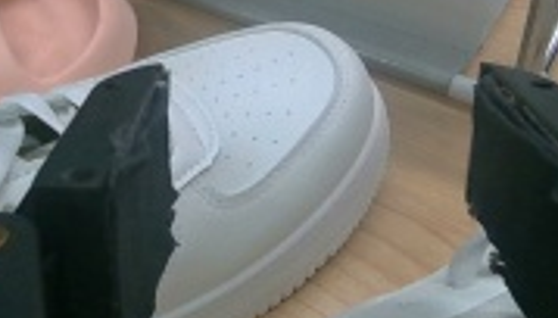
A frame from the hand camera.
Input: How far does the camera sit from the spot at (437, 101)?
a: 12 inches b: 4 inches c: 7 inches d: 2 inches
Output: a
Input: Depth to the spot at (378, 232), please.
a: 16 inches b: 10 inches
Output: b
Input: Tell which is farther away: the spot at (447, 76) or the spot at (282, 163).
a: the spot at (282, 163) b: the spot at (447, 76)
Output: b
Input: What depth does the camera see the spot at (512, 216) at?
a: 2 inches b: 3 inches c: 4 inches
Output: c
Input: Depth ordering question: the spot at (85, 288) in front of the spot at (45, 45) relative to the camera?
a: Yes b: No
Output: a
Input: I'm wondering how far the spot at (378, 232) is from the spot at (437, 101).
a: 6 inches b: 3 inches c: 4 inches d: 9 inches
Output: b
